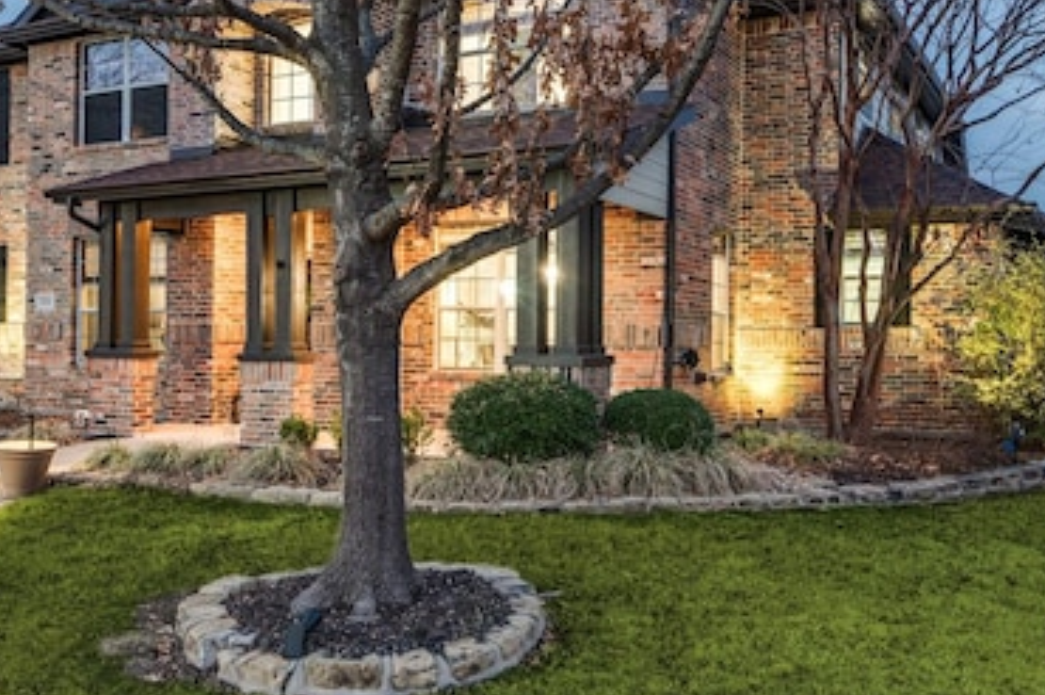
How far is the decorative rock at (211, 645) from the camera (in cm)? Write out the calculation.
Opposite edges: (180, 640), (243, 640)
True span ≈ 28.6 cm
Apparent span = 243 − 180 = 63 px
Focal length ≈ 950 px
Distance from the camera = focal length × true span / apparent span = 950 × 28.6 / 63 = 431.3 cm
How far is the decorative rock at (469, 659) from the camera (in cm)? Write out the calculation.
Opposite edges: (444, 660), (501, 660)
True span ≈ 24.6 cm
Apparent span = 501 − 444 = 57 px
Distance from the camera = focal length × true span / apparent span = 950 × 24.6 / 57 = 410.0 cm
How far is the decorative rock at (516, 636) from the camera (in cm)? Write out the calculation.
Opposite edges: (497, 656), (543, 615)
True span ≈ 27.9 cm
Apparent span = √((543 − 497)² + (656 − 615)²) = 62 px
Distance from the camera = focal length × true span / apparent span = 950 × 27.9 / 62 = 427.5 cm
